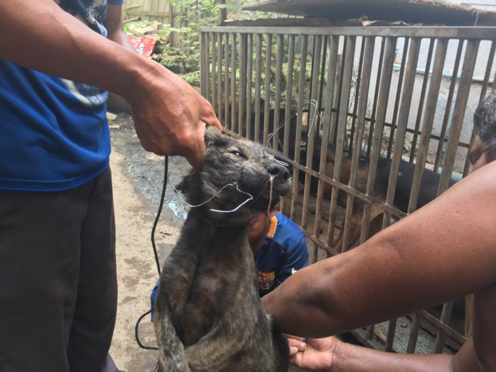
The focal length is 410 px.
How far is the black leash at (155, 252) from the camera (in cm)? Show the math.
Edges: (165, 156), (151, 349)
Physical size ≈ 30.3 cm
Size in the image = √((165 − 151)² + (349 − 156)²) = 194 px
Depth = focal length × physical size ÷ size in the image = 410 × 30.3 ÷ 194 = 64.0 cm
